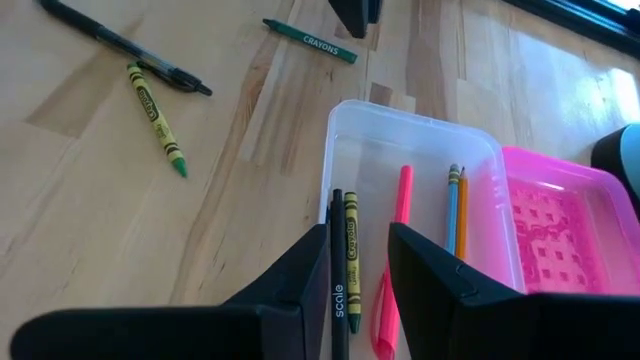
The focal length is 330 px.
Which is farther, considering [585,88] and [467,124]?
[585,88]

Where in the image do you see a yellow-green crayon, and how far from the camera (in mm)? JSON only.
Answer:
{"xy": [349, 240], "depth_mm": 210}

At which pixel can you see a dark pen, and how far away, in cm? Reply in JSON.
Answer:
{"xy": [126, 45], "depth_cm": 22.6}

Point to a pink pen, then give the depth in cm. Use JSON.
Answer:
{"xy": [403, 200], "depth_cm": 23.6}

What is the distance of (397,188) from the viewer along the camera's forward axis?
0.246 meters

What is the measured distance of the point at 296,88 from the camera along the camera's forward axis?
0.261m

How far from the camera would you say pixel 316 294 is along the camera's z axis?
7.3 cm

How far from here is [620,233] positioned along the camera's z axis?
0.277 meters

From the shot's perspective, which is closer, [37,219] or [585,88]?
[37,219]

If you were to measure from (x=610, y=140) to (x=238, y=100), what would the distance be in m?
0.365

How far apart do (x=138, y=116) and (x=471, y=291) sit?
22.3 cm

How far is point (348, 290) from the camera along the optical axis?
198 mm

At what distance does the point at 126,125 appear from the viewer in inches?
8.21

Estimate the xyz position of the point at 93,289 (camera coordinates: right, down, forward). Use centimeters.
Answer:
(-12.0, 5.6, 16.7)

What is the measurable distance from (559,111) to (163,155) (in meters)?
0.391

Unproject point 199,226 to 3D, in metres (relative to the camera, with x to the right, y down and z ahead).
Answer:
(-0.076, 0.027, 0.196)

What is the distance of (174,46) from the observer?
244mm

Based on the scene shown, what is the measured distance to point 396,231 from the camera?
95 mm

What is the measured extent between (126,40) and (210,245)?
159mm

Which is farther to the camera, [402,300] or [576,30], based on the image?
[576,30]
